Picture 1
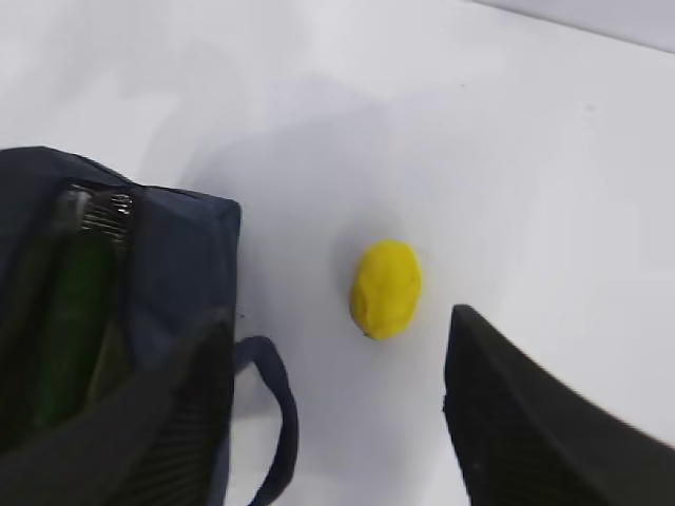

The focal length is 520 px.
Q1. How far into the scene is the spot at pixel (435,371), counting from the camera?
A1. 386 millimetres

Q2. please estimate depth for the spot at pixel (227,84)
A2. 486 millimetres

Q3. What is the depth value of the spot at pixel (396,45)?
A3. 445 millimetres

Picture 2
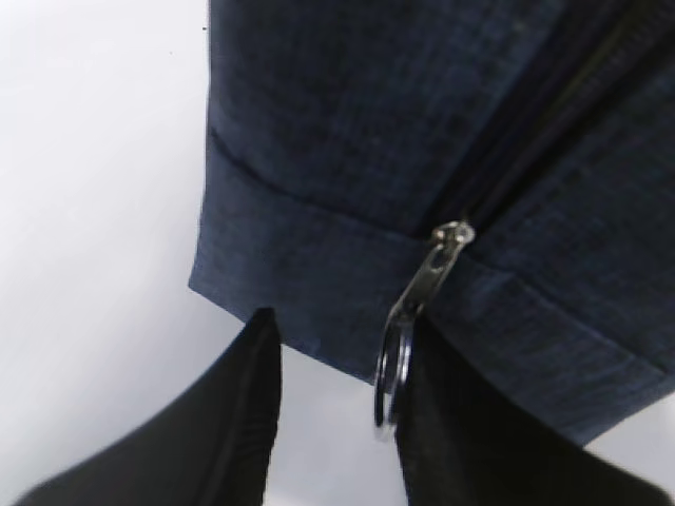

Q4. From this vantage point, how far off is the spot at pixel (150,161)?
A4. 213 millimetres

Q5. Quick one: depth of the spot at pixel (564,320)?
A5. 100 millimetres

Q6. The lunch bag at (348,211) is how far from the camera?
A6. 97 millimetres

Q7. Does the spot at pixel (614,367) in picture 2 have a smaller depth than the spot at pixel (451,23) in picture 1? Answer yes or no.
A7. yes

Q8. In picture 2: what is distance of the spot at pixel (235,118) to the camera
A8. 89 millimetres

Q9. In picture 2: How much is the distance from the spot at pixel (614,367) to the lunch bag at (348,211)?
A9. 62 millimetres

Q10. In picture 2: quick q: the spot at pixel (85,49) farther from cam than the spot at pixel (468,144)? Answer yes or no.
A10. yes

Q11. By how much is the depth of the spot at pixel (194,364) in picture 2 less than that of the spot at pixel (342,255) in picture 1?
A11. 248 millimetres

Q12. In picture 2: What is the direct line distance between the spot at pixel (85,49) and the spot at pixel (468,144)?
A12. 229 millimetres

